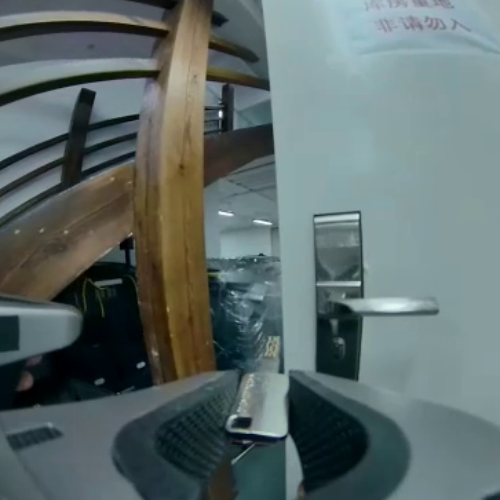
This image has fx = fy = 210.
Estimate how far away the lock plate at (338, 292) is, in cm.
29.9
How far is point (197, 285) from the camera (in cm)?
56.3
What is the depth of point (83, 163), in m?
1.26
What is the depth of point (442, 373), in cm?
22.8
